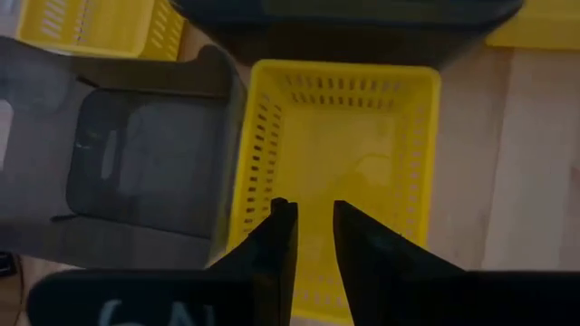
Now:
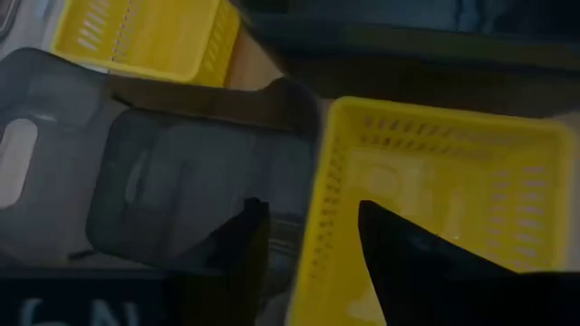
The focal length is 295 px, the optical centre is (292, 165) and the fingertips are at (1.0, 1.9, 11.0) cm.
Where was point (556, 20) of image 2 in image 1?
out of view
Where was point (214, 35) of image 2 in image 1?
[157, 15]
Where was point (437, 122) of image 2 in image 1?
[341, 76]
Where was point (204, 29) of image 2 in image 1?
[146, 8]
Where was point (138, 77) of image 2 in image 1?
[91, 56]
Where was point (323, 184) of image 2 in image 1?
[252, 143]
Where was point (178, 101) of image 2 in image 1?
[135, 78]
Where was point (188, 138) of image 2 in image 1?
[147, 112]
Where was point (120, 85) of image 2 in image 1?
[82, 67]
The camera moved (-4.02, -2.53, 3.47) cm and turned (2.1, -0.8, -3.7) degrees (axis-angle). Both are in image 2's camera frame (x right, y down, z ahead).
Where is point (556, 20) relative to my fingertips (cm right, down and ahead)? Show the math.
In image 1: out of view, so can't triangulate
Estimated depth: about 19.2 cm
Right of the camera: about 17.5 cm
Down from the camera: about -9.6 cm
Offset = (right, down, depth) - fingertips = (17.5, -9.6, 19.2) - (1.0, 1.9, 11.0) = (16.5, -11.5, 8.2) cm
Between the fingers? no
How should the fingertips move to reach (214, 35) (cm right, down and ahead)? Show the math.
In image 1: (157, 15)
Lens distortion: small
With the camera's turn undone = (157, 15) rotated by (-2.1, 0.8, 3.7) degrees = (174, 21)
Disparity in x = 174 - 214 = -40 px
Pixels from centre = 174 - 292 = -118 px
Depth = (focal length * move right - pixels from centre * move ahead) / disparity = (295 * (-4.02) - (-118) * 3.47) / (-40) = (-1185.9 - (-409.46)) / (-40) = -776.44 / (-40) = 19.4 cm
Right of the camera = (x - centre x) * depth / focal length = (214 - 292) * 19.4 / 295 = -5.1 cm
Down from the camera = (y - centre y) * depth / focal length = (35 - 165) * 19.4 / 295 = -8.5 cm
Offset = (right, down, depth) - fingertips = (-5.1, -8.5, 19.4) - (1.0, 1.9, 11.0) = (-6.1, -10.4, 8.4) cm
Between the fingers? no
